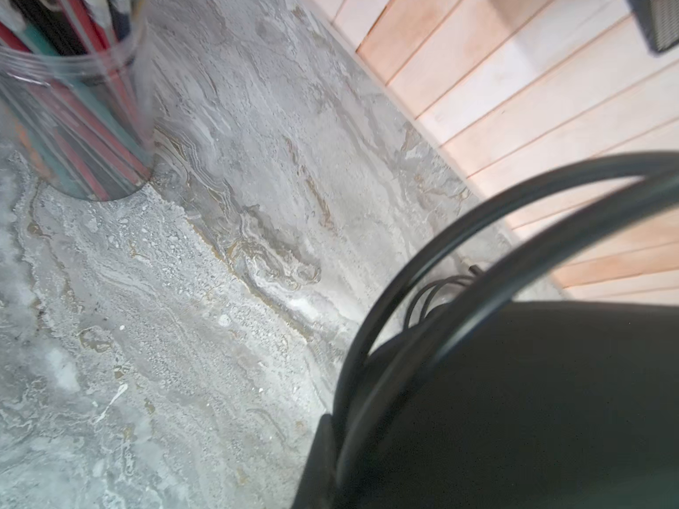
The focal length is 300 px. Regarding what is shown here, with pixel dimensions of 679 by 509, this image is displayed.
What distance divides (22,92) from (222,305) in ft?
0.60

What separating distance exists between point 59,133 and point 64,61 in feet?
0.21

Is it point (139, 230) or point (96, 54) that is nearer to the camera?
point (96, 54)

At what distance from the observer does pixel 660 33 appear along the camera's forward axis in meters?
0.22

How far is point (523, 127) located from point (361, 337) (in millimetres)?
490

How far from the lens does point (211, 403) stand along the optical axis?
10.07 inches

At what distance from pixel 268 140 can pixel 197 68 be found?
0.309 ft

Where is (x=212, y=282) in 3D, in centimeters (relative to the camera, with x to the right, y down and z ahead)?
(-11.8, 2.5, 27.7)

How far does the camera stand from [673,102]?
1.174ft

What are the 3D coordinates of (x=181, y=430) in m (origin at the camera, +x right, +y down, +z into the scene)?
(-0.130, 0.135, 0.242)

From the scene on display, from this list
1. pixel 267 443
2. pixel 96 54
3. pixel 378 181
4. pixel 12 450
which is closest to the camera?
pixel 96 54

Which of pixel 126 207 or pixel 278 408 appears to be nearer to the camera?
pixel 126 207

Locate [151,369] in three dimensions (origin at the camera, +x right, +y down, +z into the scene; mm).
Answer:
(-153, 87, 240)

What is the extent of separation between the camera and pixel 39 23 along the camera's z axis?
4.59 inches

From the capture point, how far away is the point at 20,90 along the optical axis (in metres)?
0.14

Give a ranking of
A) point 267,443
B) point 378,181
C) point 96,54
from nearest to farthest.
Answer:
point 96,54 → point 267,443 → point 378,181

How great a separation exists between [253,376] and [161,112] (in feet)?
0.82

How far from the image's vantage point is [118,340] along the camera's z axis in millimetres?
234

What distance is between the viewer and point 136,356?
23.7cm

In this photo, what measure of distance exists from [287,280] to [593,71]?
1.450ft

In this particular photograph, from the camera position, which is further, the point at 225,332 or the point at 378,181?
the point at 378,181

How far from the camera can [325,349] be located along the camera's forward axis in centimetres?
31.9

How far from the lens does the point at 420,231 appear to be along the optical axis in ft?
1.41
